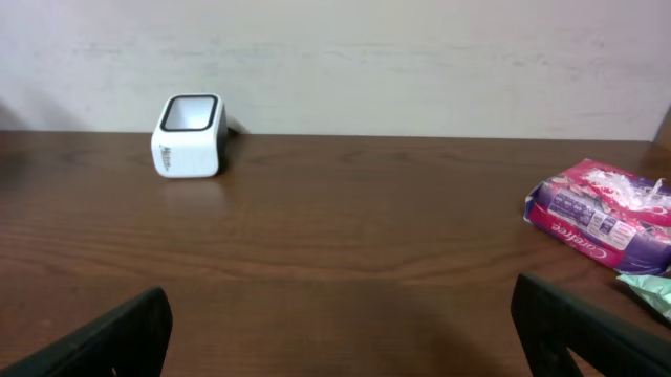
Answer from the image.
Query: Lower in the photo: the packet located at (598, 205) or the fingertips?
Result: the fingertips
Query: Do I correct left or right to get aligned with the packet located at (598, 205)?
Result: right
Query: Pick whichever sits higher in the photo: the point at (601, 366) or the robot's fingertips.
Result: the robot's fingertips
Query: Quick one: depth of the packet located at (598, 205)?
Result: 13.2 inches
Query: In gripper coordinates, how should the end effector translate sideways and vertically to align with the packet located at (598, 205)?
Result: right by 10.3 inches, down by 3.3 inches
